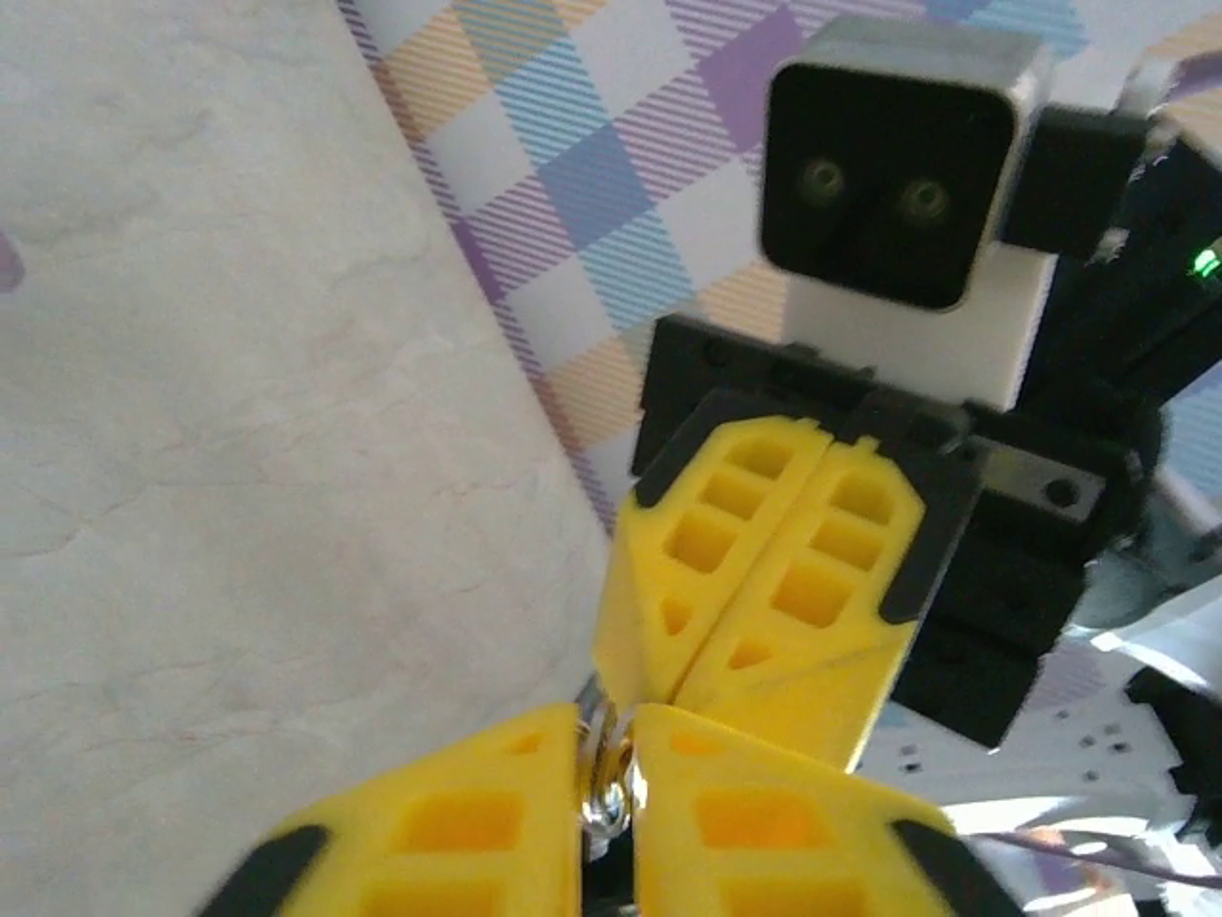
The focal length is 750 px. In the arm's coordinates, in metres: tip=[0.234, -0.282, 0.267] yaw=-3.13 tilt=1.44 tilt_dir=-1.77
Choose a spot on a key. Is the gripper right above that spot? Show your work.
Key: at (608, 774)
Going straight down, the gripper lands: left of the image
Gap right in the image ≈ 0.003 m
Gap up in the image ≈ -0.002 m
Image right, in the arm's axes = (cos(yaw), sin(yaw)) = (cos(-3.13), sin(-3.13)) = (-1.000, -0.012)
Image up, in the arm's axes = (-sin(yaw), cos(yaw)) = (0.012, -1.000)
Move = gap right × image right + gap up × image up = 0.003 × (-1.000, -0.012) + (-0.002) × (0.012, -1.000) = (-0.003, 0.002) m
Target = tip + move = (0.234, -0.282) + (-0.003, 0.002) = (0.231, -0.280) m
Distance to move = √((-0.003)² + 0.002²) = 0.004 m
Lined up (within 0.02 m)? 0.004 < 0.02, so yes
